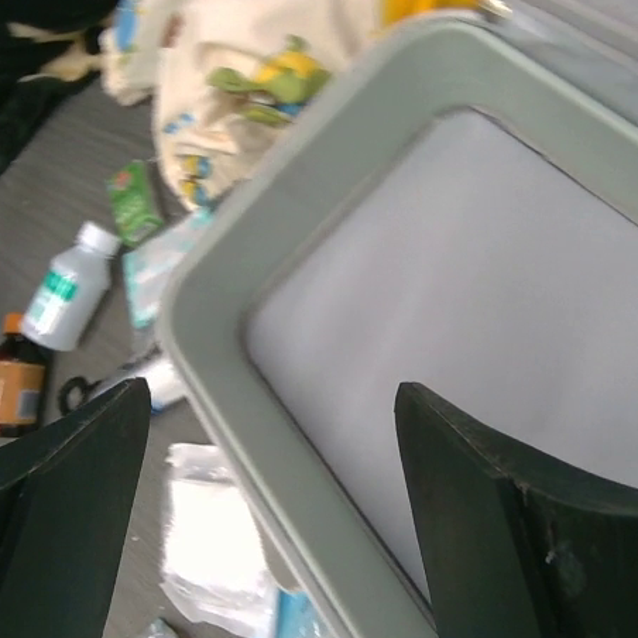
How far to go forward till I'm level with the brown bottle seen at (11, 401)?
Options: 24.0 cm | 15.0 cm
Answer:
15.0 cm
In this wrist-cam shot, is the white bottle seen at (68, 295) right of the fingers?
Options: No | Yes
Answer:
No
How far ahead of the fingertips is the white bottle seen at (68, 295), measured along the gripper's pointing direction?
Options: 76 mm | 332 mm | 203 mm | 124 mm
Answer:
203 mm
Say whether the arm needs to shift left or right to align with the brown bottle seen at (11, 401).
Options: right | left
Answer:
left
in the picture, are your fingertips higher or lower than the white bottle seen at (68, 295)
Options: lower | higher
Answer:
lower
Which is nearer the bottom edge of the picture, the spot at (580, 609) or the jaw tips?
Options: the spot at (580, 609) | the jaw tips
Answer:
the spot at (580, 609)
